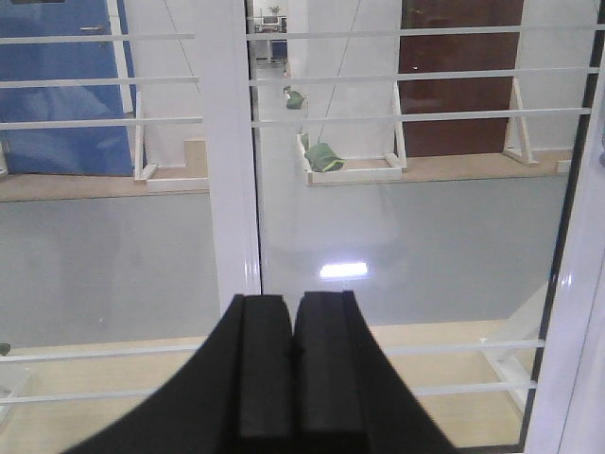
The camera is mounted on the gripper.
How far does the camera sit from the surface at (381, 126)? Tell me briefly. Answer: The camera is separated from the surface at (381, 126) by 0.765 m.
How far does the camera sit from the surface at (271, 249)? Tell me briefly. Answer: The camera is separated from the surface at (271, 249) by 0.825 m.
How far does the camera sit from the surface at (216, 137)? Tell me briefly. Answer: The camera is separated from the surface at (216, 137) by 0.731 m.
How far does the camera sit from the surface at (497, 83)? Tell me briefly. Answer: The camera is separated from the surface at (497, 83) by 0.752 m.
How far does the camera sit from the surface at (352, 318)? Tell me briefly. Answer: The camera is separated from the surface at (352, 318) by 0.100 m.
